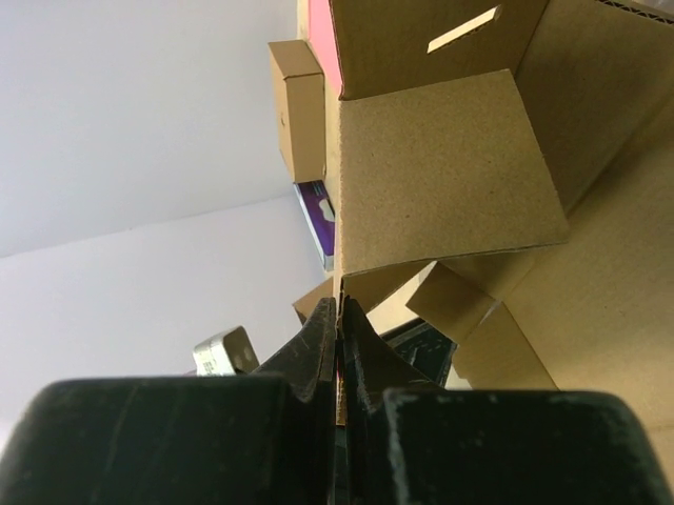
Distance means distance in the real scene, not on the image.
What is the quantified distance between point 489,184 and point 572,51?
0.308 ft

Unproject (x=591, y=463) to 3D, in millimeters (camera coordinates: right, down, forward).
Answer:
(18, 15, 30)

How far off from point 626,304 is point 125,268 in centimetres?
94.0

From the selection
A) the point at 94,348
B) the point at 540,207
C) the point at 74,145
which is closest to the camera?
the point at 540,207

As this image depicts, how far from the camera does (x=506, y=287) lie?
25.7 centimetres

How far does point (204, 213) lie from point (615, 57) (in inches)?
36.60

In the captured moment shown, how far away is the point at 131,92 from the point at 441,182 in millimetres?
646

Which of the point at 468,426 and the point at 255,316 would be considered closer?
the point at 468,426

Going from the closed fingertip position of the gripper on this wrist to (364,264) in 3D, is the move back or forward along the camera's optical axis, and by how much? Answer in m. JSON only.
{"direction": "back", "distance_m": 0.034}

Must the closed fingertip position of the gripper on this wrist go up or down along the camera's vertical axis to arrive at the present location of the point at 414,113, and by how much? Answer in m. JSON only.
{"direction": "up", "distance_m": 0.066}

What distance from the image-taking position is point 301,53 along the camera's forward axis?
0.550 meters

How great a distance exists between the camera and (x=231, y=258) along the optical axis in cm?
93.9

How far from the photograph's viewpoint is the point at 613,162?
0.539ft

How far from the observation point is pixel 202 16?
54.6cm

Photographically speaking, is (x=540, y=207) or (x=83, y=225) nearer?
(x=540, y=207)

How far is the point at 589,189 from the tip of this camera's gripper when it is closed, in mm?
122

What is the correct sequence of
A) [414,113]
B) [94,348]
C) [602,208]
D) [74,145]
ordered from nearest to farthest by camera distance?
[414,113]
[602,208]
[74,145]
[94,348]

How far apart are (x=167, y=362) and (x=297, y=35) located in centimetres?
65.4

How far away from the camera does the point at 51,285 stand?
0.863 m

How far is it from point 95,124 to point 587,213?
71.1 cm

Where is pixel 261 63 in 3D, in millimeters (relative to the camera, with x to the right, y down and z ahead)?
(-131, -305, 643)

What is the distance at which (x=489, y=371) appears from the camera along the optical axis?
0.857 feet

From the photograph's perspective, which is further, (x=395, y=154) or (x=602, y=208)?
(x=602, y=208)

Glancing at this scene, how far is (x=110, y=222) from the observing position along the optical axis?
886 mm

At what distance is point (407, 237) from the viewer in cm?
11.7

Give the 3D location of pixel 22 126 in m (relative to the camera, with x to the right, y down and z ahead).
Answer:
(-0.480, -0.197, 0.609)

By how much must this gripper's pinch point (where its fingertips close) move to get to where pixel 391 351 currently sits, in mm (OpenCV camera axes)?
(12, 4, -54)
